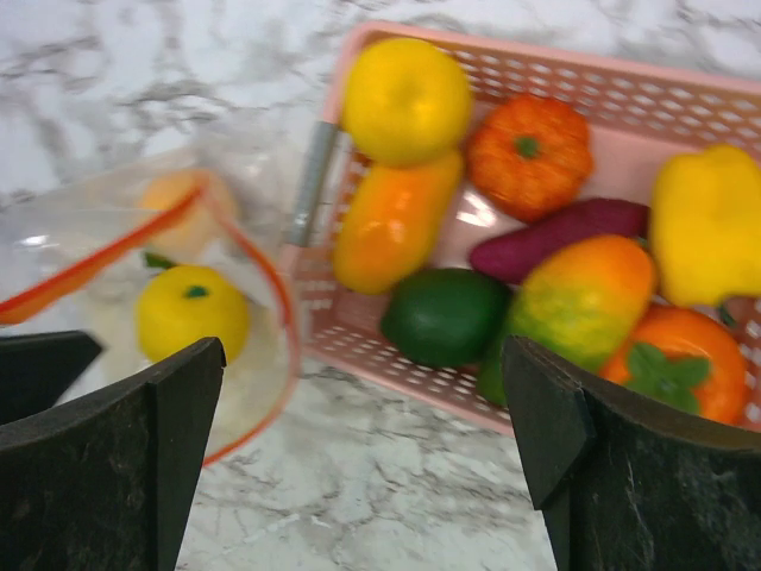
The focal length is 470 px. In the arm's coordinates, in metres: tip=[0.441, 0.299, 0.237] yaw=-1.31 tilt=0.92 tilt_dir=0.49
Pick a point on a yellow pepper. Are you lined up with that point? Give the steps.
Yellow pepper: pixel (706, 196)
Where the gripper would land if lowered straight down: (438, 318)
Error right in the picture: about 0.148 m
Error up in the picture: about 0.067 m
Picture right, in the arm's axes = (cos(yaw), sin(yaw)) = (cos(-1.31), sin(-1.31)) = (0.258, -0.966)
Picture up, in the arm's axes = (-sin(yaw), cos(yaw)) = (0.966, 0.258)
Move = error right * picture right + error up * picture up = 0.148 * (0.258, -0.966) + 0.067 * (0.966, 0.258) = (0.103, -0.126) m
Target = tip + move = (0.441, 0.299) + (0.103, -0.126) = (0.544, 0.173) m
Length of the move = sqrt(0.103^2 + (-0.126)^2) = 0.163 m
Lined up (within 0.02 m)? 0.163 >= 0.02, so no
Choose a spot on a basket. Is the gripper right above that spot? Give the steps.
Basket: pixel (648, 113)
Where the gripper would land if lowered straight down: (438, 318)
Error right in the picture: about 0.127 m
Error up in the picture: about 0.126 m
Picture right, in the arm's axes = (cos(yaw), sin(yaw)) = (cos(-1.31), sin(-1.31)) = (0.258, -0.966)
Picture up, in the arm's axes = (-sin(yaw), cos(yaw)) = (0.966, 0.258)
Move = error right * picture right + error up * picture up = 0.127 * (0.258, -0.966) + 0.126 * (0.966, 0.258) = (0.154, -0.090) m
Target = tip + move = (0.441, 0.299) + (0.154, -0.090) = (0.595, 0.209) m
Length of the move = sqrt(0.154^2 + (-0.090)^2) = 0.178 m
Lined up (within 0.02 m)? 0.178 >= 0.02, so no
